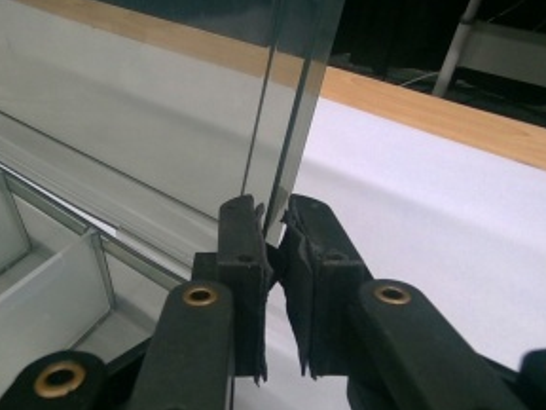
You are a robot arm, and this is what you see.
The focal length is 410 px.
Q1. Need the camera-distance difference: pixel [414, 150] minus pixel [408, 224]. A rough figure will do.
A1. 0.05 m

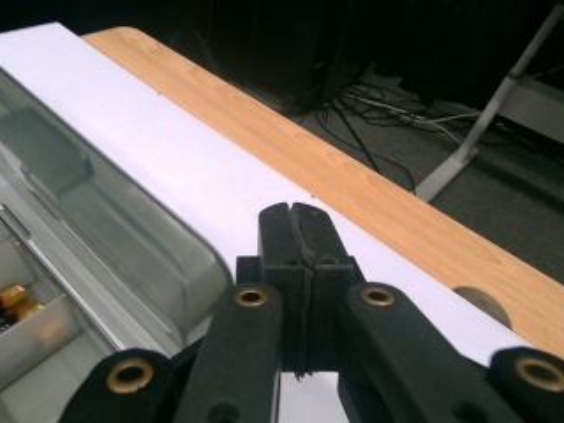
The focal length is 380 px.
Q2. Need the camera-distance difference: pixel [494, 147] minus pixel [508, 385]. A rough figure will do.
A2. 1.70 m

